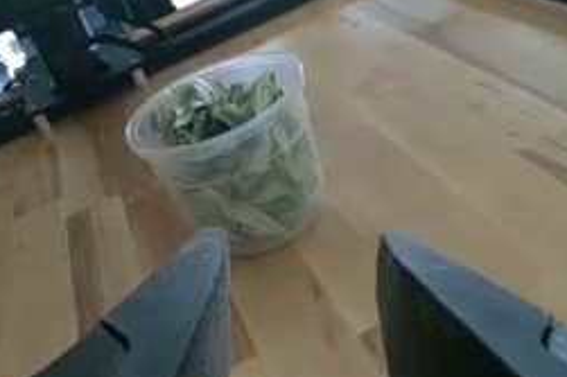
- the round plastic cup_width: 0.084 metres
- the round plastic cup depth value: 0.386 metres
